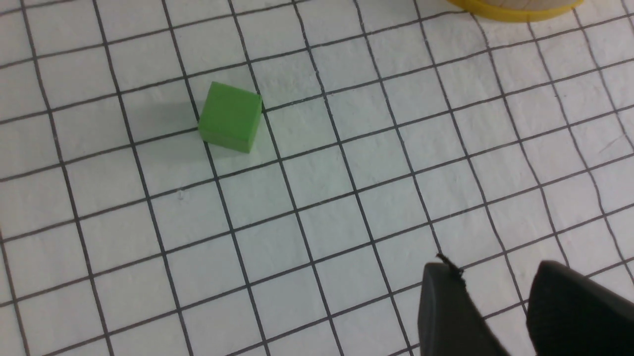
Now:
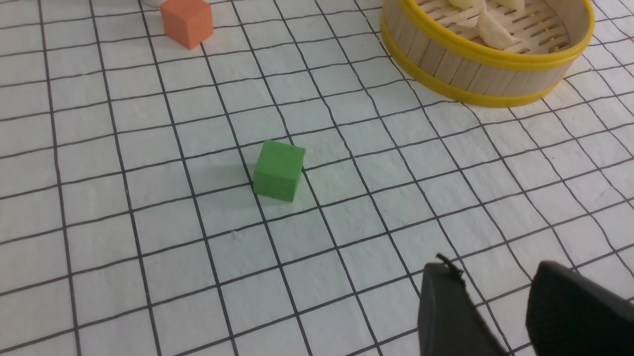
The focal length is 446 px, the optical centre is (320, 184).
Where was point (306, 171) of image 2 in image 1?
[267, 112]
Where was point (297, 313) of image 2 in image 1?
[248, 285]
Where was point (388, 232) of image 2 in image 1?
[356, 192]
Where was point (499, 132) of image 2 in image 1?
[508, 59]
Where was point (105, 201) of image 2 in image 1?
[32, 151]
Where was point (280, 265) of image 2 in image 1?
[232, 230]
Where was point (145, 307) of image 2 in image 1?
[87, 277]
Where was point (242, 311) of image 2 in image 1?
[190, 282]
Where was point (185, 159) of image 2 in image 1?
[121, 94]
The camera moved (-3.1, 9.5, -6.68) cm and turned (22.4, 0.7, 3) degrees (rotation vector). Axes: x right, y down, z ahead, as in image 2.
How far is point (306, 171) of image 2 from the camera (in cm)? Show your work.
Match in image 1: (267, 112)
Lens distortion: small
Corrected for the turn = (267, 112) rotated by (-22.4, -0.7, -3) degrees = (261, 292)
Shift in y = 292 - 171 = 121 px
Pixels from centre = 292 - 184 = 108 px
Depth = (focal length × move down - pixels from centre × move ahead) / shift = (446 × 9.5 - 108 × (-6.68)) / 121 = (4237 - (-721.44)) / 121 = 4958.44 / 121 = 41.0 cm
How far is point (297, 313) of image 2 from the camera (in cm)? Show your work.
Match in image 1: (248, 285)
Lens distortion: small
Corrected for the turn = (248, 285) rotated by (-22.4, -0.7, -3) degrees = (239, 504)
Shift in y = 504 - 313 = 191 px
Pixels from centre = 504 - 184 = 320 px
Depth = (focal length × move down - pixels from centre × move ahead) / shift = (446 × 9.5 - 320 × (-6.68)) / 191 = (4237 - (-2137.6)) / 191 = 6374.6 / 191 = 33.4 cm
